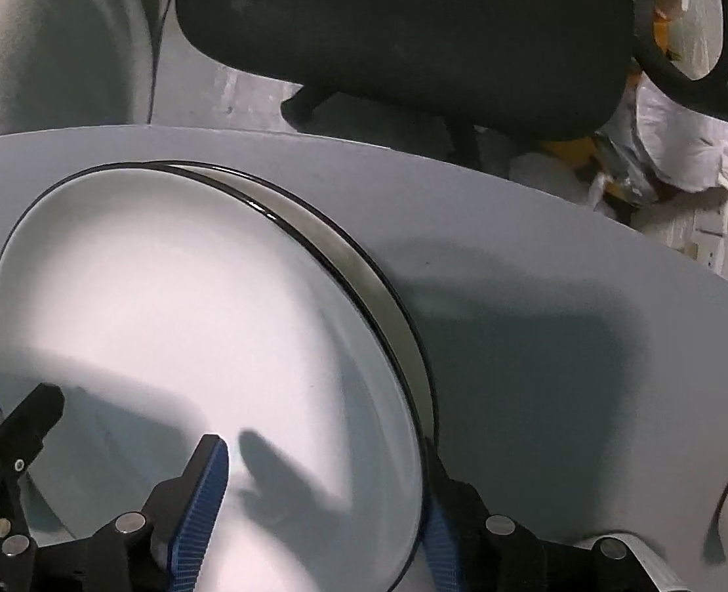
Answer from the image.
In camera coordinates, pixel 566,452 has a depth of 148 millimeters.
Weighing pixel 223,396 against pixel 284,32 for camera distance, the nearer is pixel 223,396.
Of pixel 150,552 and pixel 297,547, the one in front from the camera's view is pixel 150,552.
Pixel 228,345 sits 129 millimeters from the camera.
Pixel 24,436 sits 100 millimeters from the camera.
